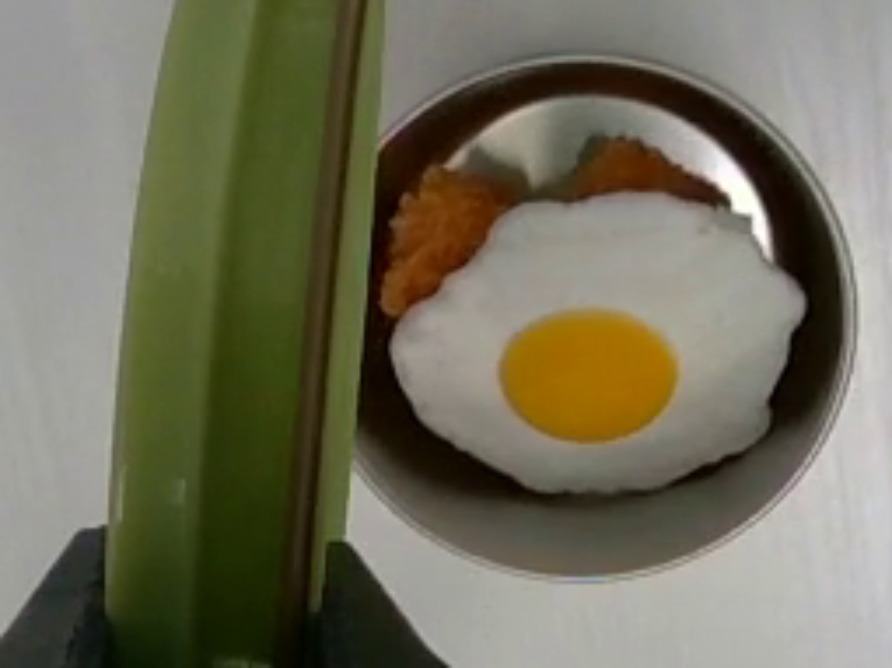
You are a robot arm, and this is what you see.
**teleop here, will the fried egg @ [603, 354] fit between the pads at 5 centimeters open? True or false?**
false

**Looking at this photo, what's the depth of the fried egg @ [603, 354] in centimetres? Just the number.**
30.5

